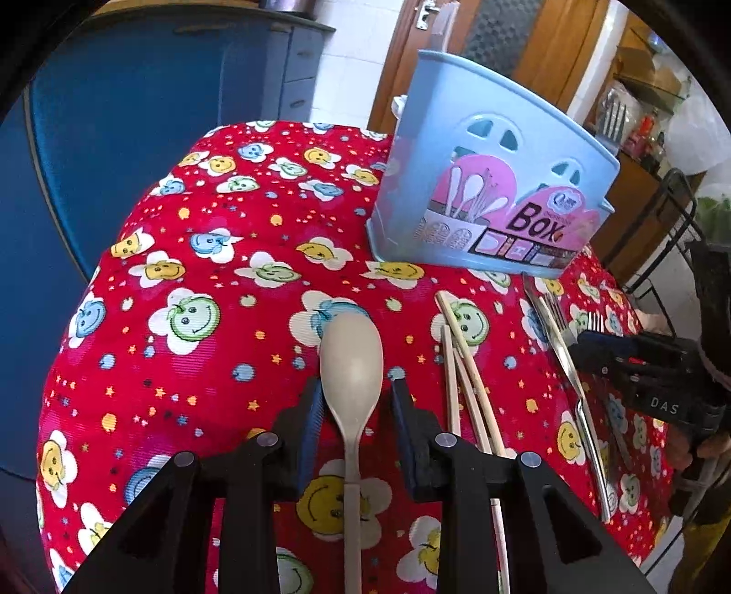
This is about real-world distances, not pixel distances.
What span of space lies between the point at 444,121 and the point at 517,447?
0.564ft

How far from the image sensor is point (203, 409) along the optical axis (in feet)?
0.333

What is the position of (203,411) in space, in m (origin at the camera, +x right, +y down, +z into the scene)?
(-0.066, 0.041, 0.101)

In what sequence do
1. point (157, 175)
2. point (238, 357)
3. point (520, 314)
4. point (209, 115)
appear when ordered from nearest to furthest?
point (238, 357) → point (520, 314) → point (157, 175) → point (209, 115)

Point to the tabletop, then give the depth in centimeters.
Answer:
(192, 255), 15.9 centimeters

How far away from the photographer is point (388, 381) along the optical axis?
134mm

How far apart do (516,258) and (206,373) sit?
21.1cm

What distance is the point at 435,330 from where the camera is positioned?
15.1cm

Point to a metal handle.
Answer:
[424, 18]

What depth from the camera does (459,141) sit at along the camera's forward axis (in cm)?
11.7

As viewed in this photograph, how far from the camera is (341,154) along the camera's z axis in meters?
0.284

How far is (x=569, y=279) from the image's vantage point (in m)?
0.234

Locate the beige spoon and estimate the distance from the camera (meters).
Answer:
(350,360), 0.116 meters

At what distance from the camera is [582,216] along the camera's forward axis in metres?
0.152

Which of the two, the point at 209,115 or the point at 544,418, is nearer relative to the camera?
the point at 544,418

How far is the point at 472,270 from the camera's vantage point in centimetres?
18.1

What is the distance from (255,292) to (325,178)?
0.157 metres

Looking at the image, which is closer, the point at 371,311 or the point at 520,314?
the point at 371,311

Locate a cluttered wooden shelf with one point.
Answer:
(648, 82)

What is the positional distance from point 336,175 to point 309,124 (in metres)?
0.121

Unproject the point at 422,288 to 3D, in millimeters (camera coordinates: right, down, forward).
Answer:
(36, -14, 159)
